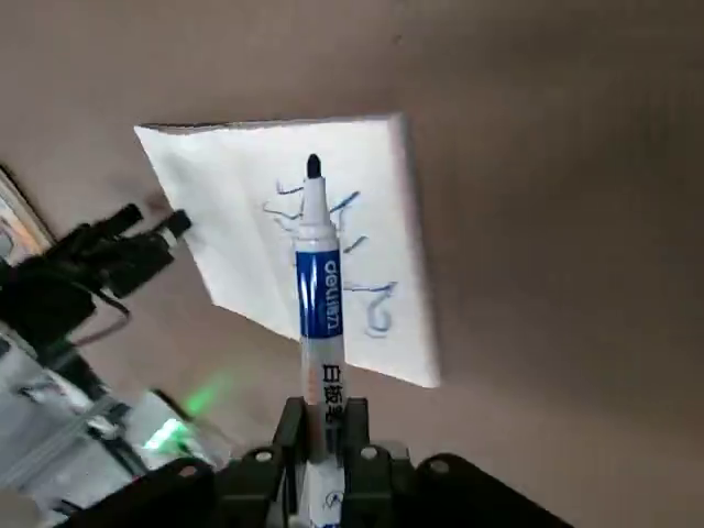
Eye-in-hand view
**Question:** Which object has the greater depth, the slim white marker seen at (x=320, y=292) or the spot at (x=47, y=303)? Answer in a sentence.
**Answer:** Of the slim white marker seen at (x=320, y=292) and the spot at (x=47, y=303), the more remote from the camera is the spot at (x=47, y=303).

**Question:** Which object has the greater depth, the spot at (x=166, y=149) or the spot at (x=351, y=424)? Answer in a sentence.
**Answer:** Of the spot at (x=166, y=149) and the spot at (x=351, y=424), the more remote from the camera is the spot at (x=166, y=149).

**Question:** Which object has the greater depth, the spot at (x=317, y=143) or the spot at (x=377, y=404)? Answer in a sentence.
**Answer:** Of the spot at (x=317, y=143) and the spot at (x=377, y=404), the more remote from the camera is the spot at (x=377, y=404).

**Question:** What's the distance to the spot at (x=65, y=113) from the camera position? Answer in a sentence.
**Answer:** Relative to the camera, the spot at (x=65, y=113) sits at a depth of 472 mm.

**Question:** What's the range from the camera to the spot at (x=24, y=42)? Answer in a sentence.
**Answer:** The depth at the spot at (x=24, y=42) is 438 mm.

